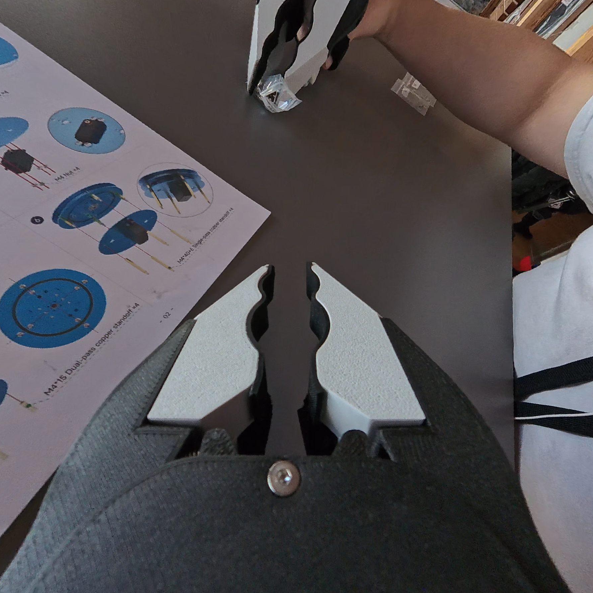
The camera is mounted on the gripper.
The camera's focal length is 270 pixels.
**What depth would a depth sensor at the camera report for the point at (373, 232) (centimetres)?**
23.8 centimeters

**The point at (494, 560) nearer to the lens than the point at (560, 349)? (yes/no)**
yes

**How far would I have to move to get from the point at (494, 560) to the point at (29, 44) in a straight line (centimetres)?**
32.7 centimeters

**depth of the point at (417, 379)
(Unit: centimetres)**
7.4 centimeters

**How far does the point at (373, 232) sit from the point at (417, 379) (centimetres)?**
18.7 centimeters

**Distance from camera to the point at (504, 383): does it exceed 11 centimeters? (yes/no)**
yes

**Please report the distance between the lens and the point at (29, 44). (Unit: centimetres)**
17.6 centimeters

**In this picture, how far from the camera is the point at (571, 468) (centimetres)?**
18.4 centimeters

